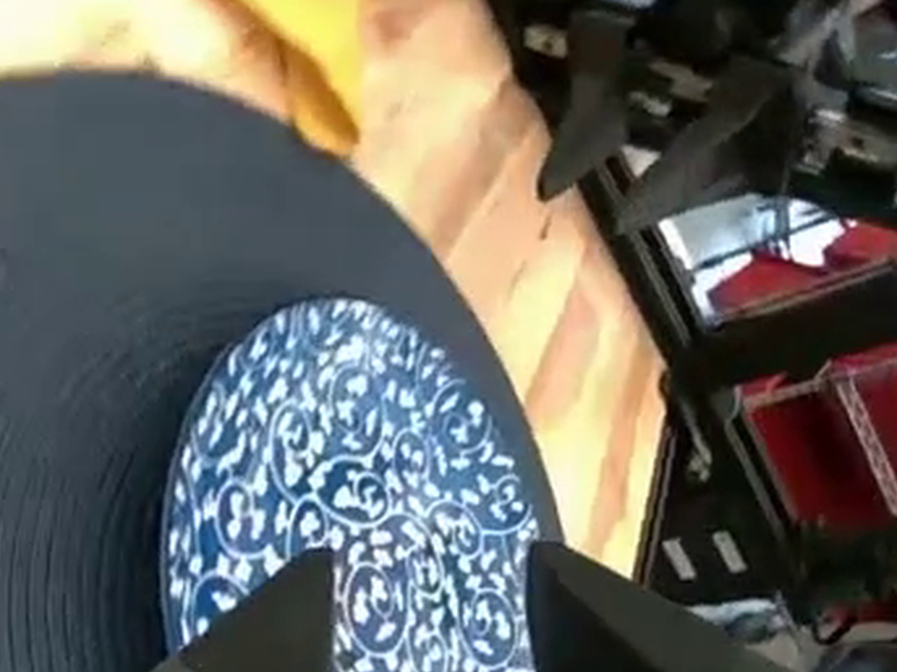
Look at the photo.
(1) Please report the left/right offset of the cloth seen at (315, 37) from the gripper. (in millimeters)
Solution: Looks like 28mm left.
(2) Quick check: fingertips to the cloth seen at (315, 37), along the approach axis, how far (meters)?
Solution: About 0.295m, forward only.
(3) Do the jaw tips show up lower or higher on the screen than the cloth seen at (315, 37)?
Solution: In the photo, the jaw tips appear lower than the cloth seen at (315, 37).
